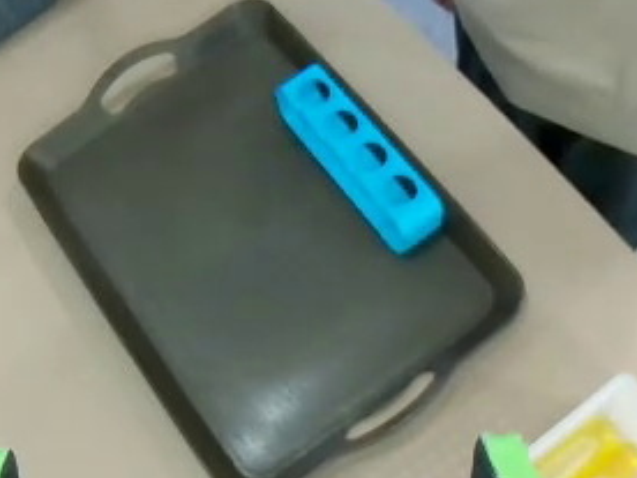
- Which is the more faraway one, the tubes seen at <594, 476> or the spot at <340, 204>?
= spot at <340, 204>
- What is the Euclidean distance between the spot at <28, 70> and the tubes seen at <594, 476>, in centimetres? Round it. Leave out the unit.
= 65
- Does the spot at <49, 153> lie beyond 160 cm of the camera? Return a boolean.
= false
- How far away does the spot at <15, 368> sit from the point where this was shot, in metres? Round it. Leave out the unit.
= 0.70
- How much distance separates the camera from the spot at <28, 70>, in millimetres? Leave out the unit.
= 809
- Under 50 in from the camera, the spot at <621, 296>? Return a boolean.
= true
